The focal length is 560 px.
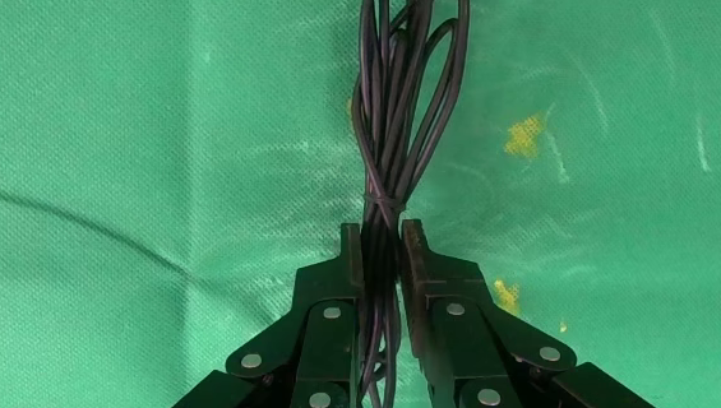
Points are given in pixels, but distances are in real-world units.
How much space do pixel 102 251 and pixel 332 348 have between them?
100 millimetres

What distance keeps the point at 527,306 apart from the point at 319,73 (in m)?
0.107

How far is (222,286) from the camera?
0.175 meters

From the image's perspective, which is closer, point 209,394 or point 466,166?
point 209,394

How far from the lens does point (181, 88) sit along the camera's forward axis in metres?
0.161

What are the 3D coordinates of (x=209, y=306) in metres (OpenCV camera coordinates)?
(-0.048, 0.033, 0.176)

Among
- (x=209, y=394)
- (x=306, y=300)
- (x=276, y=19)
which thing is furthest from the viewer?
(x=276, y=19)

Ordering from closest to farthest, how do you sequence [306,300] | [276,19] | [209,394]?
[209,394] < [306,300] < [276,19]

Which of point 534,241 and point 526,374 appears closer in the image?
point 526,374

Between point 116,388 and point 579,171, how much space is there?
169 mm

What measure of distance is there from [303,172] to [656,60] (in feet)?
0.397

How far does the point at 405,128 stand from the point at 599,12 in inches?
3.19

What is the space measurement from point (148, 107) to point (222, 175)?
0.093 ft

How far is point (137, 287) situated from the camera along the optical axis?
0.558 feet

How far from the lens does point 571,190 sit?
189mm

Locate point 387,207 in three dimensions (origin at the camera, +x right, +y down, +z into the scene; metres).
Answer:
(0.007, 0.001, 0.149)

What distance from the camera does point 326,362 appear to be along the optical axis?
0.096 meters

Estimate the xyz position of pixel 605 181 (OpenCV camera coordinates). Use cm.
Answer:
(8.3, -0.7, 19.1)

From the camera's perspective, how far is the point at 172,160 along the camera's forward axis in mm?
165

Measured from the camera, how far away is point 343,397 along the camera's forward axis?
0.086 m

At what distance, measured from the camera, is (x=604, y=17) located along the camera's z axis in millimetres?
180

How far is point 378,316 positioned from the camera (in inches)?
6.00

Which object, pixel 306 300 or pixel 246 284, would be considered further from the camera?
pixel 246 284
